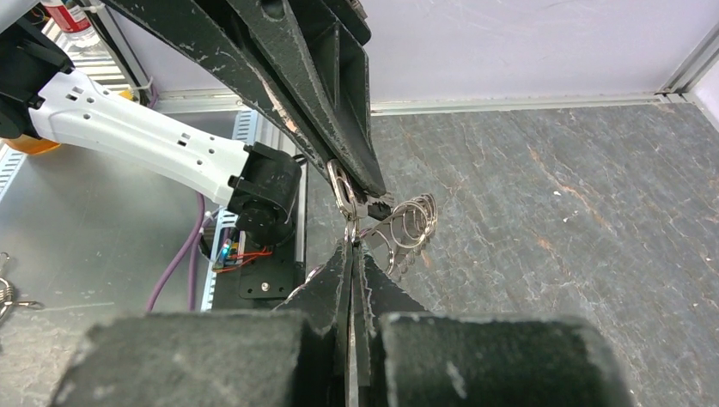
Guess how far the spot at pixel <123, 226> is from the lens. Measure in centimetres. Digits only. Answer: 53.0
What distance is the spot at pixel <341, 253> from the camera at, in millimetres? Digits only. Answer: 126
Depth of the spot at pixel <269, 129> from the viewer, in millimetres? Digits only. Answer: 637
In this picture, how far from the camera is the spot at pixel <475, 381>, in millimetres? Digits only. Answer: 30
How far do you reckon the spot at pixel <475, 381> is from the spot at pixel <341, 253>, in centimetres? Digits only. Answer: 9.7
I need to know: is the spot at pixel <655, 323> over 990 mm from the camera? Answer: no
